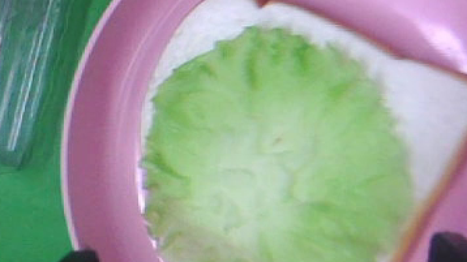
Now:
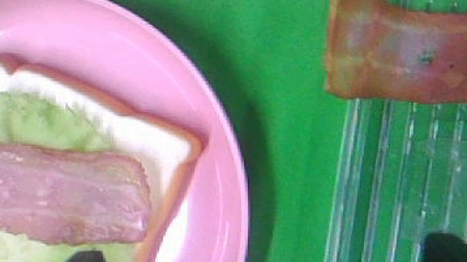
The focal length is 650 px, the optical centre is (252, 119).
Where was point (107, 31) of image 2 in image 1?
out of view
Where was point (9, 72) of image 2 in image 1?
[257, 5]
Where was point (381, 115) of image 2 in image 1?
out of view
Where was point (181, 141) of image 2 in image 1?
out of view
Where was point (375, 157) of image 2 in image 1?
out of view
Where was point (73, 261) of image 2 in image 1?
on the gripper
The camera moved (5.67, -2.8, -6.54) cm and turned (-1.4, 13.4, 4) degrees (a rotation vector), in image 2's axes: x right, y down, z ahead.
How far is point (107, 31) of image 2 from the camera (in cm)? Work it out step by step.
Same point in image 1: out of view, so can't triangulate
Estimated depth ~ 32.4 cm
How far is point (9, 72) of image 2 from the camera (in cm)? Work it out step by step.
Same point in image 1: (257, 5)
Lens distortion: small
With the camera's turn undone = (257, 5) rotated by (1.4, -13.4, -4) degrees = (93, -10)
Disparity in x = 93 - 9 = 84 px
Pixels from centre = 93 - 252 = -159 px
Depth = (focal length * move right - pixels from centre * move ahead) / disparity = (650 * 5.67 - (-159) * (-6.54)) / 84 = (3685.5 - 1039.86) / 84 = 2645.64 / 84 = 31.5 cm
